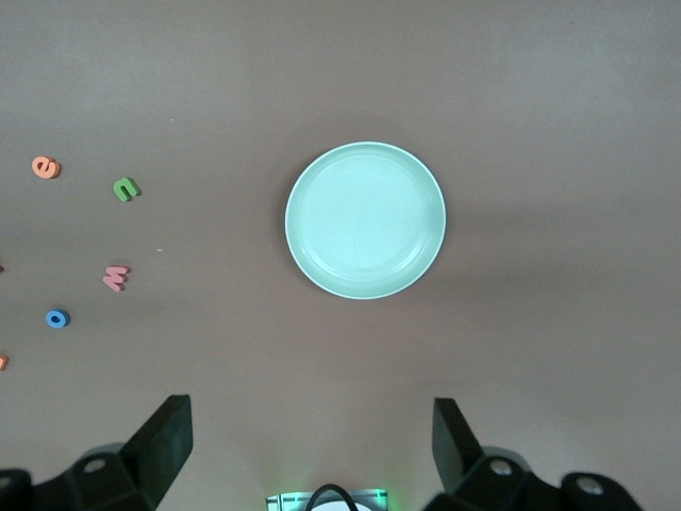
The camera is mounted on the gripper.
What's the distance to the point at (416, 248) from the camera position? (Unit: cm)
53.5
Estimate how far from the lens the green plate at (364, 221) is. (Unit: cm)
52.7
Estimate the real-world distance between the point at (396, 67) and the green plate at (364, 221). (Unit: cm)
18.6
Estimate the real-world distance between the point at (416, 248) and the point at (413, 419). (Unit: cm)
27.7
